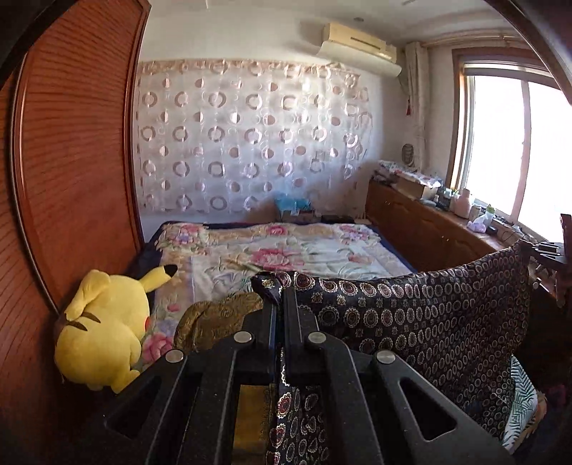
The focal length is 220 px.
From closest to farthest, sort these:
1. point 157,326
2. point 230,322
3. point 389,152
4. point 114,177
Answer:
point 230,322, point 157,326, point 114,177, point 389,152

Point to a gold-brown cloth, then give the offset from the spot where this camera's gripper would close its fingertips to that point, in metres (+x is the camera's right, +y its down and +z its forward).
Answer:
(214, 315), offset (-0.104, 0.083, 0.191)

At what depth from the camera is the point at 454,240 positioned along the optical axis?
4.086 feet

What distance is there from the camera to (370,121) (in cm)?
191.0

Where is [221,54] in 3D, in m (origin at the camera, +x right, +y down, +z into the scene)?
(-0.517, -1.619, 1.364)

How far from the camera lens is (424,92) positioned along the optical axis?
1.490m

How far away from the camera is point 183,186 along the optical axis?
1805mm

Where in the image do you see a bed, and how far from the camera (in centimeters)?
[286,250], 119.8 centimeters

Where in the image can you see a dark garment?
(422,322)

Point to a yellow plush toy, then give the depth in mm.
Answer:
(104,328), 362 mm

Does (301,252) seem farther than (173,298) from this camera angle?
Yes

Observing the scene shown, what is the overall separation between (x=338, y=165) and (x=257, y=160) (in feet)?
2.626

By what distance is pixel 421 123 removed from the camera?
1.668 m

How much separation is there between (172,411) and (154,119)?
82.56 inches

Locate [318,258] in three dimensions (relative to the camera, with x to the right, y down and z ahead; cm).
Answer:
(19.9, 9.5, 114.9)

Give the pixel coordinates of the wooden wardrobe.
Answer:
[64, 178]

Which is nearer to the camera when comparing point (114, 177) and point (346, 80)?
point (114, 177)

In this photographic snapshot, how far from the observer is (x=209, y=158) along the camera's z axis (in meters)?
1.764

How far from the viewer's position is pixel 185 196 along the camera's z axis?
1850 millimetres

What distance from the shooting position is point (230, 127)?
1.687 m

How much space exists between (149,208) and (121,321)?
1.686 m

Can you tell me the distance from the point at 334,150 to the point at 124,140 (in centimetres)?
178.2
